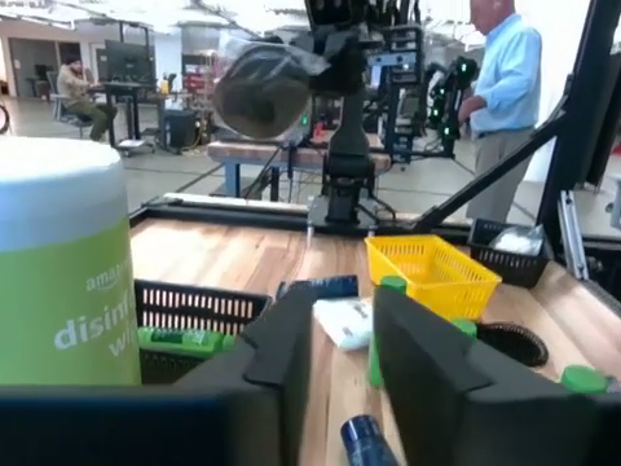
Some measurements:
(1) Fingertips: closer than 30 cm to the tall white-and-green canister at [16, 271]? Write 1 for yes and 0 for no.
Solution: 1
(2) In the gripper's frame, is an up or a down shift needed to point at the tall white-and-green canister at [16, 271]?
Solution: down
